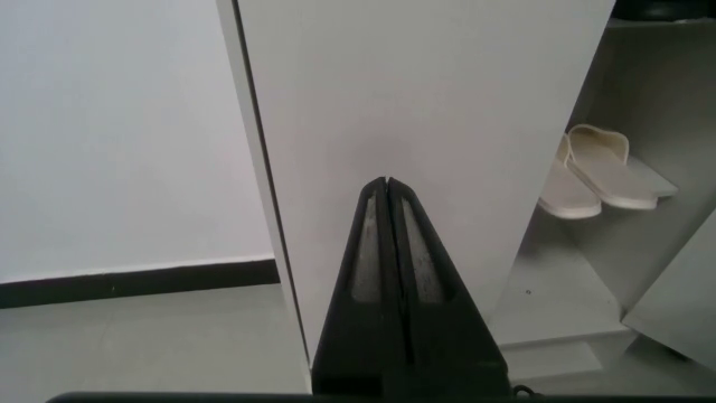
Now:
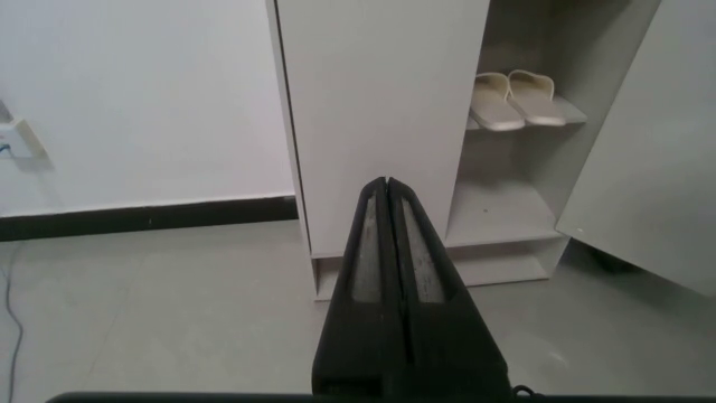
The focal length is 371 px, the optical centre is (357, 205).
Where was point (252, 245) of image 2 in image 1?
[235, 320]
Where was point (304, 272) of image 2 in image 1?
[299, 360]
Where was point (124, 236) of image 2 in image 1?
[80, 306]
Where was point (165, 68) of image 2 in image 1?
[114, 116]
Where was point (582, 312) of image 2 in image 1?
out of view
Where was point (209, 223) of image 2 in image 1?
[184, 289]
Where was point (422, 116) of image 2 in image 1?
[465, 214]
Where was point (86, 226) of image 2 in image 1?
[32, 296]
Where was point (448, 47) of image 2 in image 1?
[514, 125]
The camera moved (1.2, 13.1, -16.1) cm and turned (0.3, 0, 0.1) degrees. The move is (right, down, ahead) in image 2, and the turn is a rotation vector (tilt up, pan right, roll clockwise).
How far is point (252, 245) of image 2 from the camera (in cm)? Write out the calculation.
In image 1: (235, 320)
Lens distortion: small
Without the rotation = (235, 320) rotated by (-0.3, 0, -0.1) degrees = (235, 322)
Shift in y = 322 − 245 = 77 px
Pixels from centre = 322 − 205 = 117 px
Depth = (focal length × move down − pixels from centre × move ahead) ÷ shift = (371 × 13.1 − 117 × (-16.1)) ÷ 77 = (4860.1 − (-1883.7)) ÷ 77 = 6743.8 ÷ 77 = 87.6 cm
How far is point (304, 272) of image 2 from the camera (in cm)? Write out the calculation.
In image 1: (299, 360)
Lens distortion: small
Without the rotation = (299, 360) rotated by (-0.3, 0, -0.1) degrees = (299, 362)
Shift in y = 362 − 272 = 90 px
Pixels from centre = 362 − 205 = 157 px
Depth = (focal length × move down − pixels from centre × move ahead) ÷ shift = (371 × 13.1 − 157 × (-16.1)) ÷ 90 = (4860.1 − (-2527.7)) ÷ 90 = 7387.8 ÷ 90 = 82.1 cm
